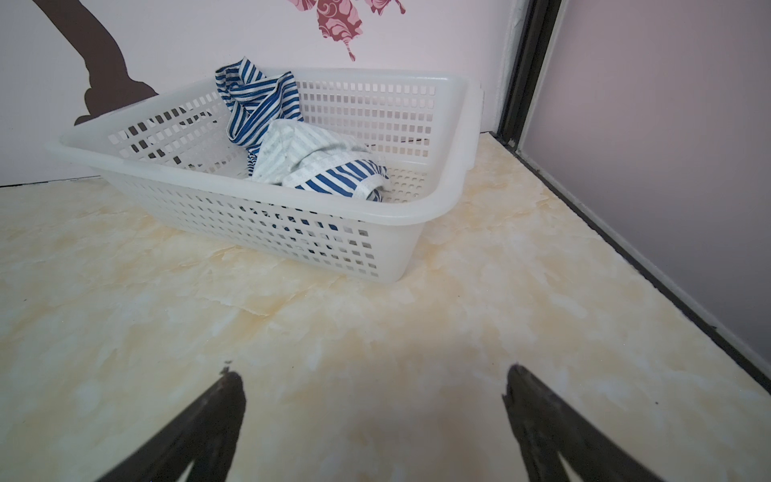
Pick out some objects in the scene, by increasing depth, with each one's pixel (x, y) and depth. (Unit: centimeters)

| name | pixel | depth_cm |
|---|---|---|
| blue striped cloth | [295, 154] | 24.4 |
| white plastic laundry basket | [172, 153] | 31.7 |
| blue striped cloth | [254, 99] | 37.1 |

